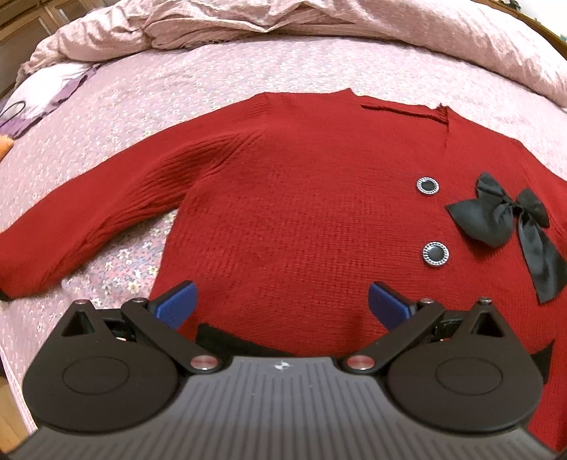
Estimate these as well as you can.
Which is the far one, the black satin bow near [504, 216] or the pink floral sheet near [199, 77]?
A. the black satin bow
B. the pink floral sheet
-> B.
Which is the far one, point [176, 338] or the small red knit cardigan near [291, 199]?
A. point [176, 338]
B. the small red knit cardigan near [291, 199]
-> B.
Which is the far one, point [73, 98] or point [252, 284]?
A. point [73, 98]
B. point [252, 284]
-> A.
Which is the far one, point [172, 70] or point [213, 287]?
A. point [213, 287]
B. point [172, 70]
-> B.
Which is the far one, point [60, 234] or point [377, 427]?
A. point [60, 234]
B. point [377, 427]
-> A.
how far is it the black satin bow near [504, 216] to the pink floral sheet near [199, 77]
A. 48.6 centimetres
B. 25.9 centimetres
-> A.
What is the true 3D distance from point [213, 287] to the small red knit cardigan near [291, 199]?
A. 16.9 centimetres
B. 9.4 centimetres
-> B.
